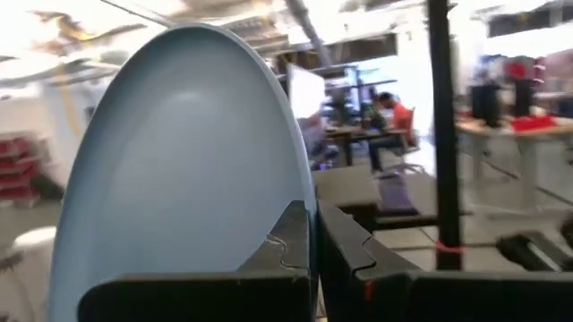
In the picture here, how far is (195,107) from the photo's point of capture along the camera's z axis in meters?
0.160

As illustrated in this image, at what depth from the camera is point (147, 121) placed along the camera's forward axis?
0.178 meters

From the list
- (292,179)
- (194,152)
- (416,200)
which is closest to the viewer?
(292,179)

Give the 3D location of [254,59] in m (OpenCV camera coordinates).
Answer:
(-0.015, -0.046, 0.127)

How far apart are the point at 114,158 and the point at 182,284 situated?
18.4 centimetres

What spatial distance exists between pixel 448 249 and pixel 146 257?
0.508 m

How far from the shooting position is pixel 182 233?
15.3 centimetres

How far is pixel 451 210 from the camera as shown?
19.64 inches

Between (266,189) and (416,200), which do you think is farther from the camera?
(416,200)

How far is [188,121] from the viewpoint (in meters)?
0.161

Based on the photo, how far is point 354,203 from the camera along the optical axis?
3.771ft

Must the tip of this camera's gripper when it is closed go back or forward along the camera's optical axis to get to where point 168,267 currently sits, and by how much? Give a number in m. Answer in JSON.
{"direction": "forward", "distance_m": 0.044}

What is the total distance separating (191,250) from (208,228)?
0.053ft

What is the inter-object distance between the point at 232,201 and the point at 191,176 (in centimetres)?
3.2

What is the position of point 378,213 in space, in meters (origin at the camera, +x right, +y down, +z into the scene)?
(0.347, 0.193, 1.125)

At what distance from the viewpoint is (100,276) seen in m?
0.172

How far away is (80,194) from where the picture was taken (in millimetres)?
189

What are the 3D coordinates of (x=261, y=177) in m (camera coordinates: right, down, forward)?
(-0.012, 0.006, 0.132)

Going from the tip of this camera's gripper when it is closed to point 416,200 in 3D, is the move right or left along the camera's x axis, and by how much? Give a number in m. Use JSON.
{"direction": "right", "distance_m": 0.524}

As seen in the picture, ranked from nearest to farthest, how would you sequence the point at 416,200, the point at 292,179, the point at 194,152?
the point at 292,179, the point at 194,152, the point at 416,200

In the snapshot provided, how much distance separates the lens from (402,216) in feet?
3.608

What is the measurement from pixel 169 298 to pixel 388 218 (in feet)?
3.820

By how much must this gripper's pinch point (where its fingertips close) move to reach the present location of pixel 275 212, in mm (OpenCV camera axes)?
(-16, 2, 16)

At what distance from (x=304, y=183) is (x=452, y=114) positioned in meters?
0.475

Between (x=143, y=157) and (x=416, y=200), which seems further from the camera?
(x=416, y=200)

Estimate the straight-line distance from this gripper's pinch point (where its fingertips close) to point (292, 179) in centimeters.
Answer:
2.0

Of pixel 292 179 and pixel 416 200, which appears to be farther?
pixel 416 200
